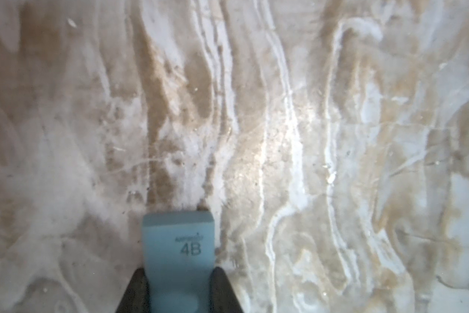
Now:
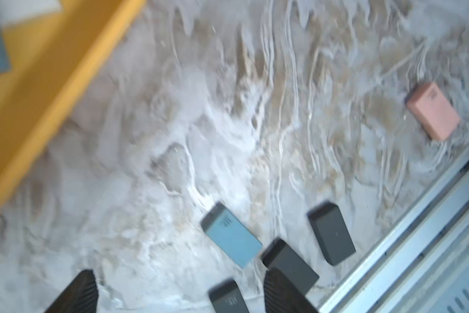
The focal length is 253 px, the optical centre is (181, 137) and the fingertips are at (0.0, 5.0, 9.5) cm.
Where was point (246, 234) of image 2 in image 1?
out of view
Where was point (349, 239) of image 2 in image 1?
out of view
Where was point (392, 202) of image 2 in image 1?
out of view
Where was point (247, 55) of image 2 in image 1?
[166, 69]
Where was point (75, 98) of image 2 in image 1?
out of view
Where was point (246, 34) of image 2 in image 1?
[155, 20]
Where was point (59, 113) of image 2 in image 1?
out of view
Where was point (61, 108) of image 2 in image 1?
out of view
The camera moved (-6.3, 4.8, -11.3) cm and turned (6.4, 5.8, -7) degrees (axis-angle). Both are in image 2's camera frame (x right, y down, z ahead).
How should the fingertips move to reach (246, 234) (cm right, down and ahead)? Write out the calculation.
Same point in image 1: out of view, so can't triangulate
Depth by eye ≈ 20.1 cm
Right of the camera ≈ 5.2 cm
Down from the camera ≈ 7.2 cm
From the fingertips = (right, down, depth) − fingertips = (5.2, 7.2, 20.1) − (0.0, 5.0, 9.5) = (5.2, 2.2, 10.6) cm
Would closing now pinch that exact spot? no
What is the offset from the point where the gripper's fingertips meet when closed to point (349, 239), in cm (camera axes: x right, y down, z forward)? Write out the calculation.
Same point in image 1: out of view, so can't triangulate
Depth by eye ≈ 21.5 cm
Right of the camera ≈ 14.3 cm
Down from the camera ≈ 8.1 cm
From the fingertips = (right, down, depth) − fingertips = (14.3, 8.1, 21.5) − (0.0, 5.0, 9.5) = (14.3, 3.1, 12.0) cm
Would closing now pinch that exact spot? no
